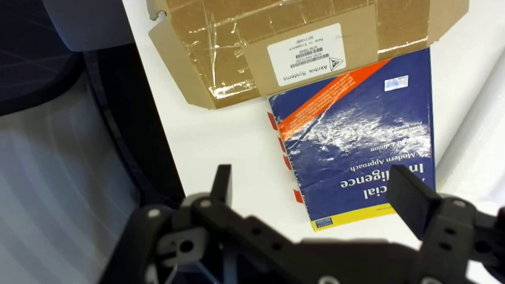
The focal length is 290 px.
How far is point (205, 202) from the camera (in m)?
0.12
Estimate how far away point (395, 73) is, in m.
0.32
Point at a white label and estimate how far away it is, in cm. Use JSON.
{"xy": [307, 55], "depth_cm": 30.1}
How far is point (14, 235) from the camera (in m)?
0.46
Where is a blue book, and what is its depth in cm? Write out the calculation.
Pixel: (355, 138)
Opposite edges: (291, 167), (432, 123)
Size in pixels = √((432 - 291)² + (167 - 123)²) = 148 px
Real size ≈ 17.7 cm
Depth = focal length · real size / size in pixels = 290 · 17.7 / 148 = 34.7 cm
